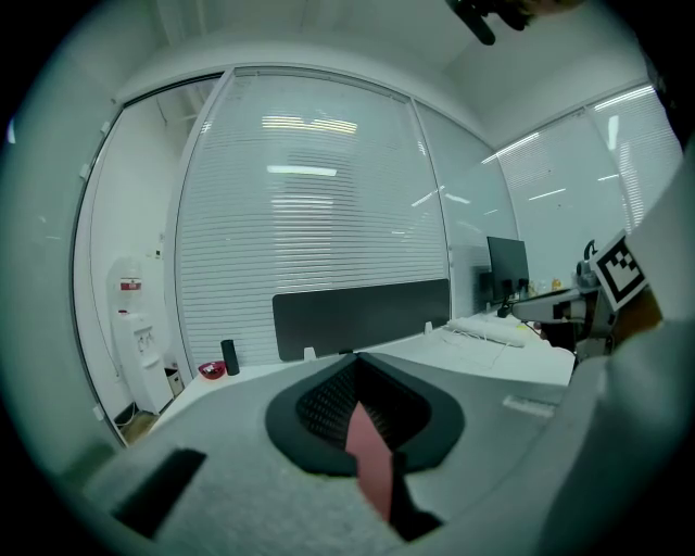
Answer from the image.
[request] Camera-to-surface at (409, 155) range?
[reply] 76.2 centimetres.
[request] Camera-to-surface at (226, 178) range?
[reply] 48.1 centimetres.
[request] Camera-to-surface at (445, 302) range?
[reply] 74.6 centimetres.
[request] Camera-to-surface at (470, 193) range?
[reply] 93.3 centimetres.
